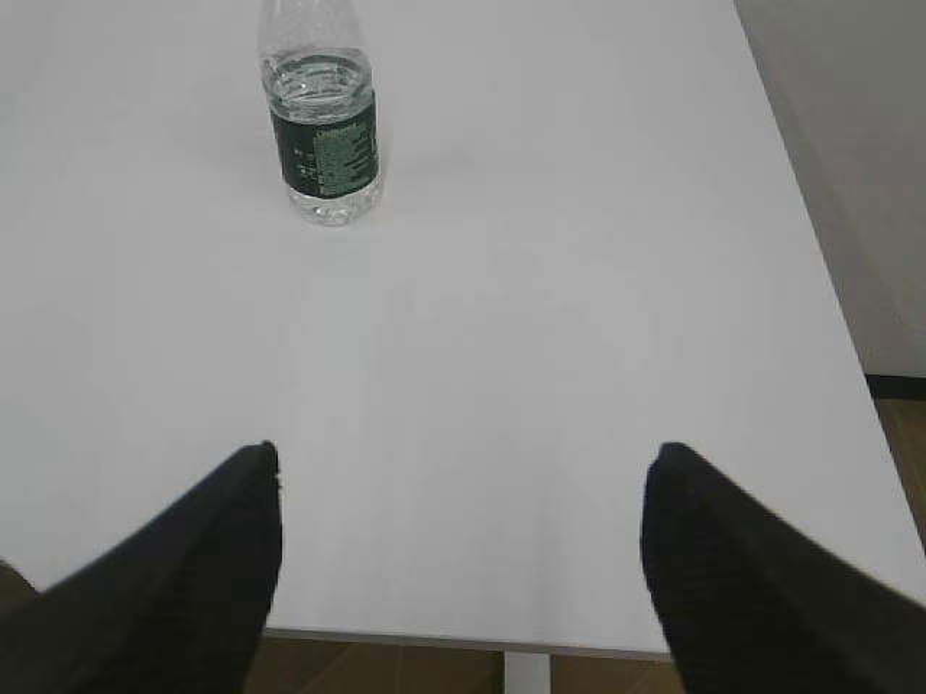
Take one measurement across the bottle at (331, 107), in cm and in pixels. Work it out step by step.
Real size ≈ 5.9 cm
Edges: (271, 117), (375, 101)
Size in pixels = √((375 - 271)² + (117 - 101)²) = 105 px
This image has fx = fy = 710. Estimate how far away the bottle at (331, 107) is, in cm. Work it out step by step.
Distance from the camera = focal length × real size / size in pixels = 710 × 5.9 / 105 = 39.9 cm
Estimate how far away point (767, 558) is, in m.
0.081
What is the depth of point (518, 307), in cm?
42.6
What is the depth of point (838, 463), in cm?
37.3
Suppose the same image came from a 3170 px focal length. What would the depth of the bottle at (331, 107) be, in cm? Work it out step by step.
Distance from the camera = focal length × real size / size in pixels = 3170 × 5.9 / 105 = 178.1 cm
